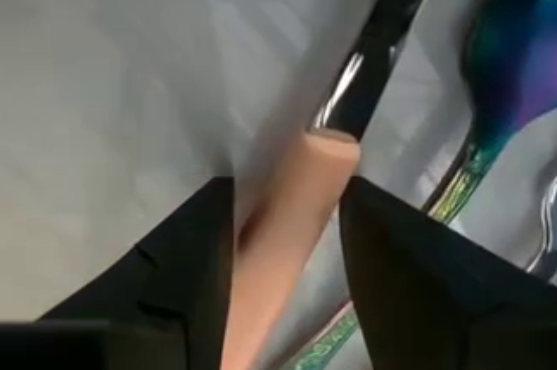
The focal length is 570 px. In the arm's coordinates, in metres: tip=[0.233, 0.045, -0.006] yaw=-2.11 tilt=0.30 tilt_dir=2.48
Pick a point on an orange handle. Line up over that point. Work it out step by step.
Orange handle: at (282, 237)
Going straight down, the gripper lands at: (299, 210)
Gap right in the picture ≈ -0.003 m
Gap up in the picture ≈ -0.007 m
Picture right, in the arm's axes = (cos(yaw), sin(yaw)) = (cos(-2.11), sin(-2.11)) = (-0.513, -0.858)
Picture up, in the arm's axes = (-sin(yaw), cos(yaw)) = (0.858, -0.513)
Move = gap right × picture right + gap up × picture up = -0.003 × (-0.513, -0.858) + (-0.007) × (0.858, -0.513) = (-0.004, 0.006) m
Goal = tip + move = (0.233, 0.045) + (-0.004, 0.006) = (0.229, 0.051) m
Distance to move = √((-0.004)² + 0.006²) = 0.007 m
Already lined up (within 0.02 m)? 0.007 < 0.02, so yes
